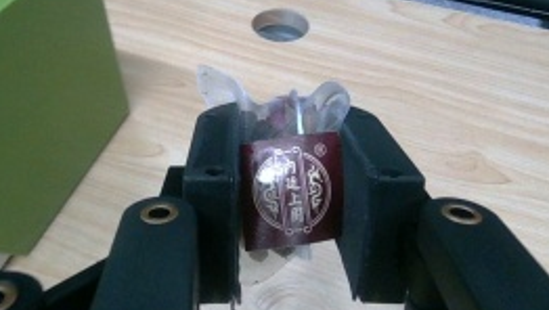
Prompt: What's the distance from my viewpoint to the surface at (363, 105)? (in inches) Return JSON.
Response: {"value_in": 13.3}

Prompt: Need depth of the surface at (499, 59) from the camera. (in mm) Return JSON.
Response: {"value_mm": 381}

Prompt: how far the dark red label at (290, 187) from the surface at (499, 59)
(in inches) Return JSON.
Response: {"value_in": 13.9}

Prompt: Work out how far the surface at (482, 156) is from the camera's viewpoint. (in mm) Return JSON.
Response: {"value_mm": 313}

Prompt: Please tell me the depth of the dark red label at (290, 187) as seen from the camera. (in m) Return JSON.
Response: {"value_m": 0.090}

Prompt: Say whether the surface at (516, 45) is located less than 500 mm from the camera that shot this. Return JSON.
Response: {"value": true}

